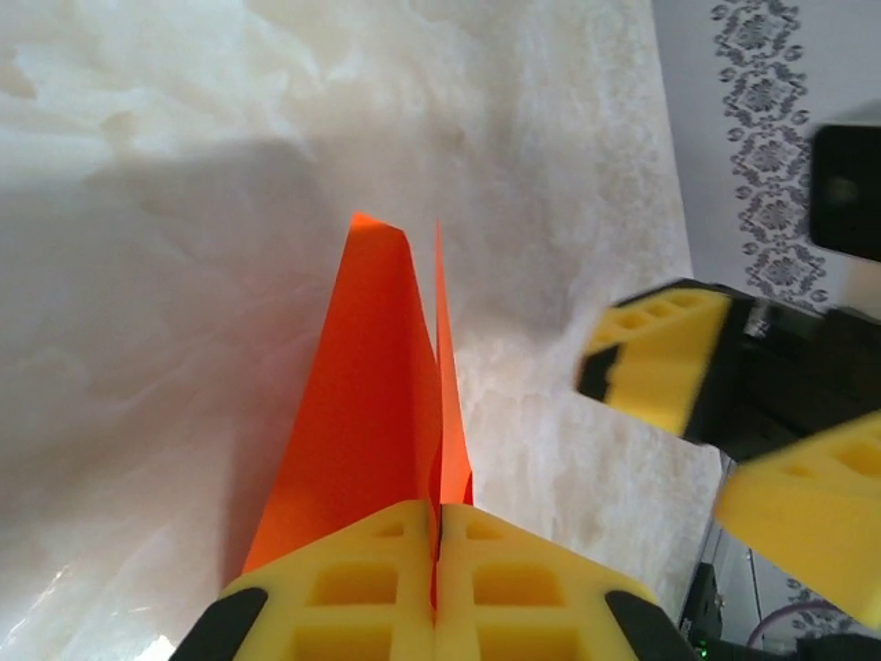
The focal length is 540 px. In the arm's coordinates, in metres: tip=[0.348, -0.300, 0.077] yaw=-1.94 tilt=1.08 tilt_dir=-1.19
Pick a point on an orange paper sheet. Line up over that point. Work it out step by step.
Orange paper sheet: pixel (337, 468)
Spot straight below the gripper: (231, 505)
Error right in the image ≈ 0.020 m
Error up in the image ≈ 0.009 m
Image right, in the arm's axes = (cos(yaw), sin(yaw)) = (cos(-1.94), sin(-1.94)) = (-0.361, -0.933)
Image up, in the arm's axes = (-sin(yaw), cos(yaw)) = (0.933, -0.361)
Move = error right · image right + error up · image up = 0.020 · (-0.361, -0.933) + 0.009 · (0.933, -0.361) = (0.001, -0.022) m
Target = tip + move = (0.348, -0.300) + (0.001, -0.022) = (0.349, -0.322) m
Distance to move = √(0.001² + (-0.022)²) = 0.022 m
Lined up already (within 0.02 m)? 0.022 ≥ 0.02, so no
